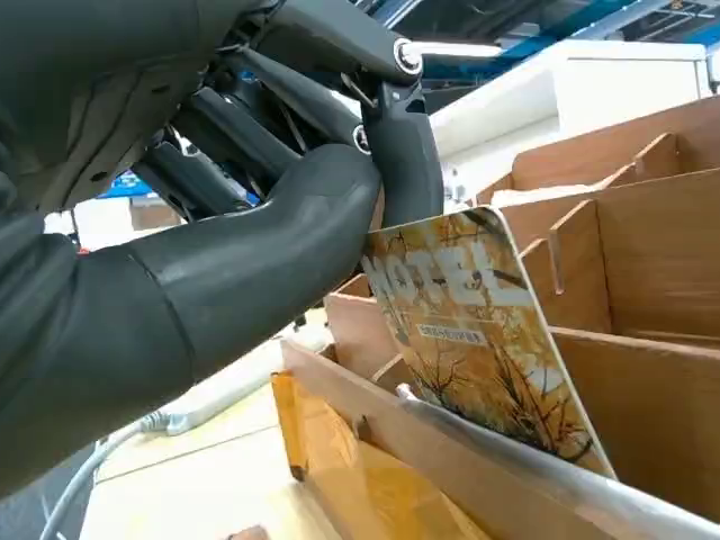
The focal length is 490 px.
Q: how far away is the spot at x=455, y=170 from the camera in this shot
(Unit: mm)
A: 776 mm.
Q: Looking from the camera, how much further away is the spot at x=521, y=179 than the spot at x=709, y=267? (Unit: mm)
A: 117 mm.
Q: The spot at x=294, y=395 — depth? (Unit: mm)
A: 200 mm.
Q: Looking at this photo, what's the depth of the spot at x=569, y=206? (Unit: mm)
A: 169 mm.
